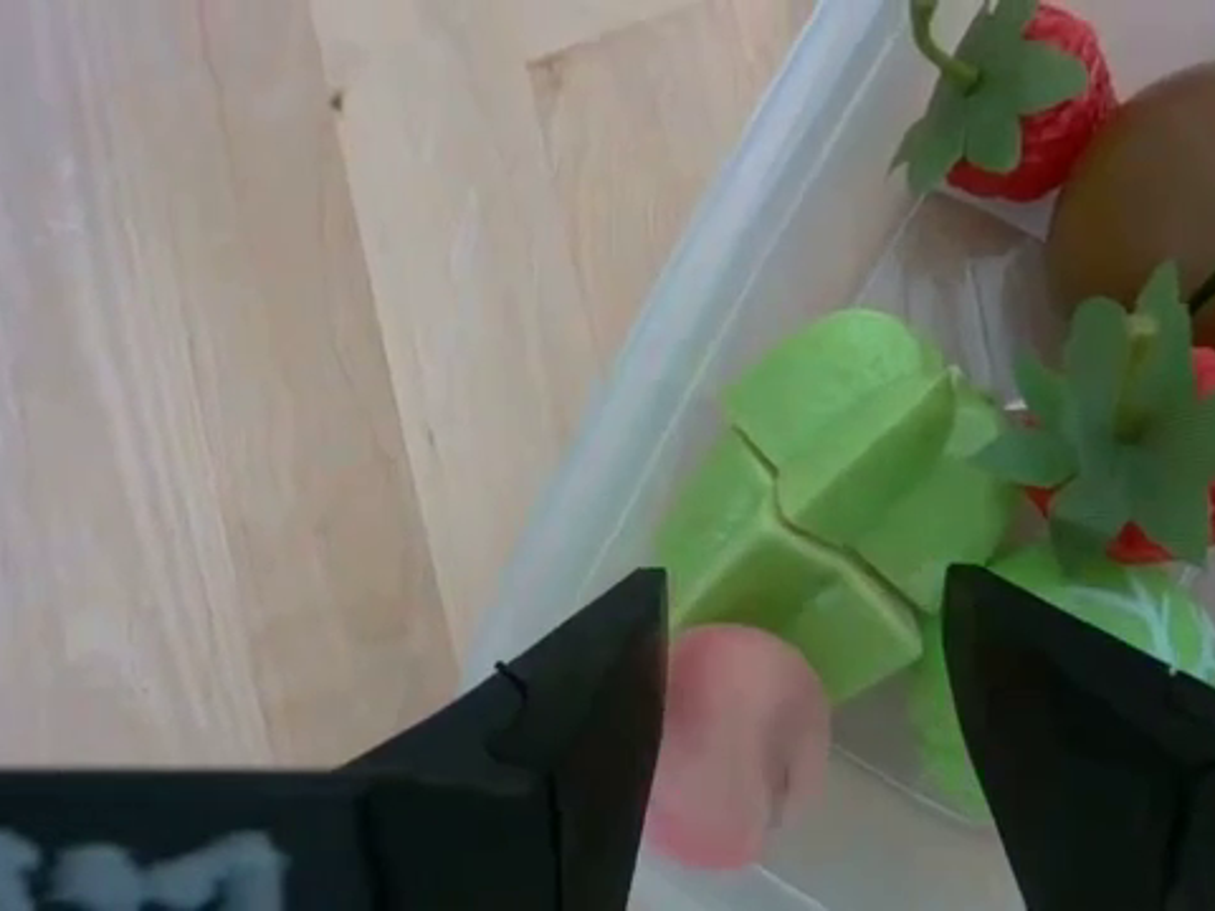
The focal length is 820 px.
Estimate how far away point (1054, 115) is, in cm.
13.1
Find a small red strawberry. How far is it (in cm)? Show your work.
Position in the image: (1021, 102)
Edges: (936, 92), (1112, 109)
Apparent size = sqrt((1112 - 936)**2 + (109 - 92)**2) = 177 px
True size ~ 2.9 cm
Depth = focal length * true size / apparent size = 820 * 2.9 / 177 = 13.4 cm
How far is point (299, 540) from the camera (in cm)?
18.2
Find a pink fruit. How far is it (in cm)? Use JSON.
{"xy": [747, 704], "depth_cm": 11.3}
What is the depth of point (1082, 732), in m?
0.070
